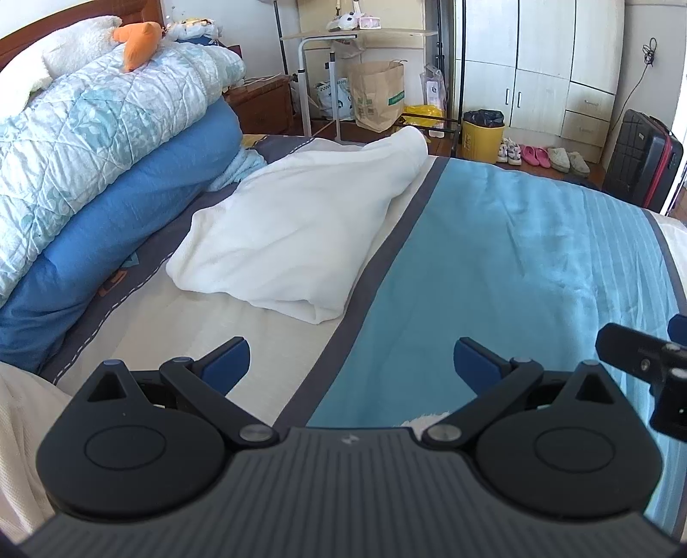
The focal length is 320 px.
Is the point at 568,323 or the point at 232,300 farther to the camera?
the point at 232,300

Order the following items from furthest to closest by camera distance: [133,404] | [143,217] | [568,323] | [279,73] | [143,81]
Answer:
[279,73] > [143,217] > [143,81] > [568,323] > [133,404]

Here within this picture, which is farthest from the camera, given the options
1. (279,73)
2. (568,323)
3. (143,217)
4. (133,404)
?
(279,73)

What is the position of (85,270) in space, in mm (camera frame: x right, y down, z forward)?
(-447, 2, 409)

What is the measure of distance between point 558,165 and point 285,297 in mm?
1767

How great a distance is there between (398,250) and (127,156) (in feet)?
1.551

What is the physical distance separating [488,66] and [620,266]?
5.021 ft

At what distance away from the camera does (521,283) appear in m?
0.402

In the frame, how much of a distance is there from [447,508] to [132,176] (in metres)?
0.610

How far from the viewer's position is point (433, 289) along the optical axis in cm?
41.7

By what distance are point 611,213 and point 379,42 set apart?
1671mm

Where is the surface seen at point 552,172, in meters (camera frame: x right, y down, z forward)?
(1.131, -0.532, 1.462)

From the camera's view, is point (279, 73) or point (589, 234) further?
point (279, 73)

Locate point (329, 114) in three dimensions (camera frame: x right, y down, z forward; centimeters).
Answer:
(-10.8, -85.2, 163.4)

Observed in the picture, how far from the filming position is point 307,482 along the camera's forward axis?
0.049 metres

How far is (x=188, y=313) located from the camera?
0.431m

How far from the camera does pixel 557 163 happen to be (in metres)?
1.465

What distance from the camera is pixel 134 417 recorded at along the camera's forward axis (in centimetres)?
5.7

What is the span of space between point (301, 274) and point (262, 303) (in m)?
0.077

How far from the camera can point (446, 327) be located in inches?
14.67

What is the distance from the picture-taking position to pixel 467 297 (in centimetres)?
39.9

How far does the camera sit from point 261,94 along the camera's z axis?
3.535ft
